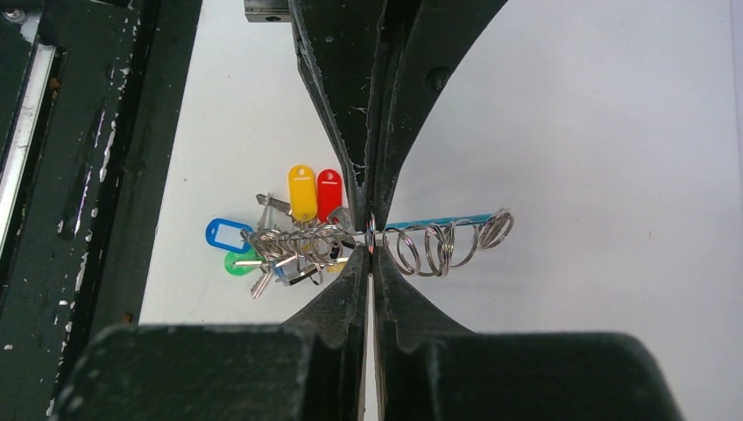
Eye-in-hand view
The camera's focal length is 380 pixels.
[request] Choose left or right: which side of the hand is the red-tagged key at (329, 179) on in the photo?
A: right
B: left
[reply] B
[request] Tell me if the fingertips are on the left or right side of the yellow-tagged key at (302, 196) as seen in the image.
A: left
B: right
[reply] B
[request] gripper goes 30cm forward, fingertips past the red-tagged key at (329, 179)?
A: Yes
B: No
[reply] A
